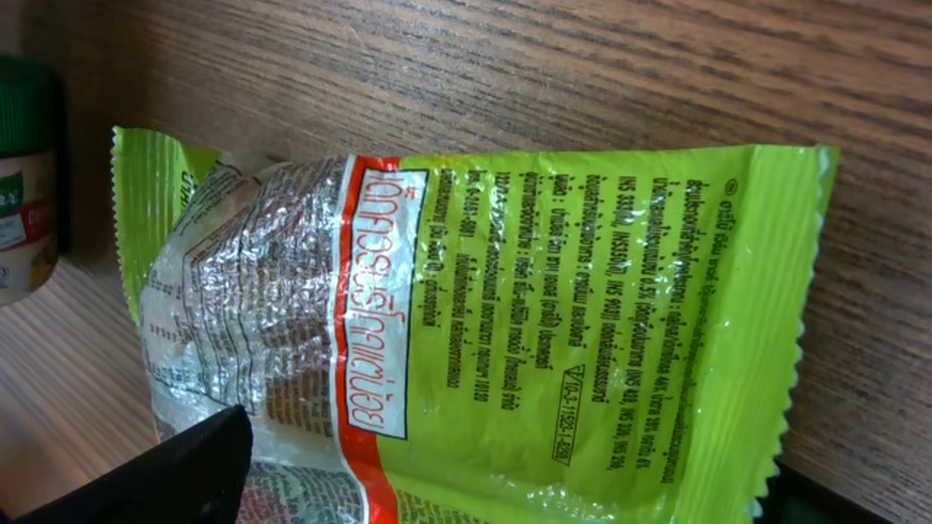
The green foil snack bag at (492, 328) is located 32 millimeters from the end effector's fingertips.
